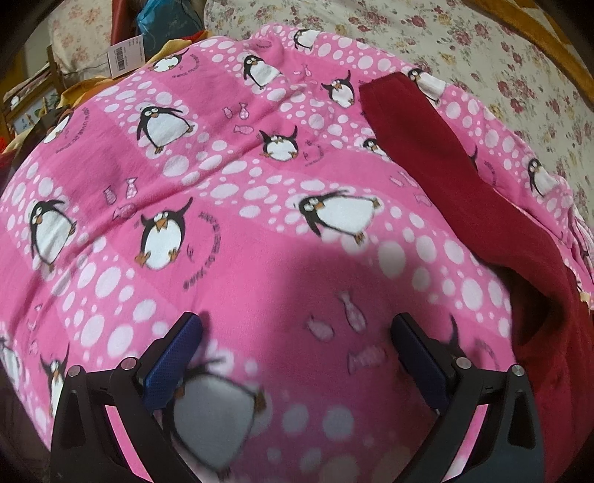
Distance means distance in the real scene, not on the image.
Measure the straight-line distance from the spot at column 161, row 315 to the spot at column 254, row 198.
100 mm
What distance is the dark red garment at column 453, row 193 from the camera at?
171 mm
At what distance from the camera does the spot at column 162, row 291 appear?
109 mm
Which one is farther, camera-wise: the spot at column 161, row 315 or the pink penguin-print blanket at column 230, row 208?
The pink penguin-print blanket at column 230, row 208
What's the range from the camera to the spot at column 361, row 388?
81 mm
